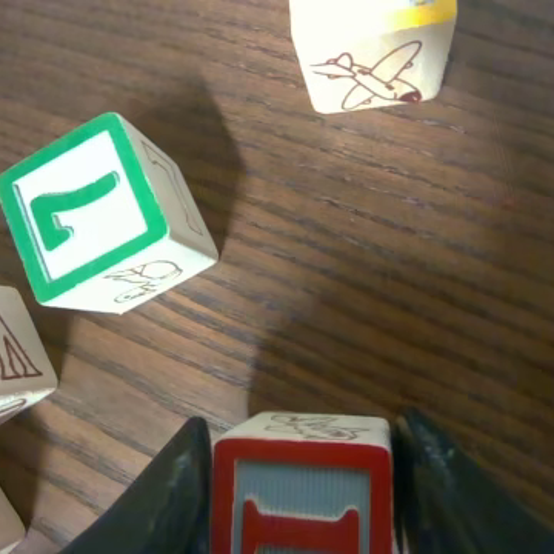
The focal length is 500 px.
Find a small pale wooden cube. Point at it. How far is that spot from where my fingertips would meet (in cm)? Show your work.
Where the fingertips would meet: pixel (289, 458), depth ≈ 9.5 cm
Small pale wooden cube: pixel (373, 45), depth ≈ 9.4 cm
Forward = object depth - fingertip depth = 9.4 - 9.5 = -0.1 cm
Right of the fingertips ≈ 1.6 cm
Down from the fingertips ≈ -7.8 cm
Straight-line distance = sqrt(forward^2 + right^2 + down^2) = sqrt((-0.1)^2 + 1.6^2 + (-7.8)^2) = 8.0 cm
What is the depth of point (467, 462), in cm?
7.1
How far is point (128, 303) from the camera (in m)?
0.119
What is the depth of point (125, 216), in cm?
9.4
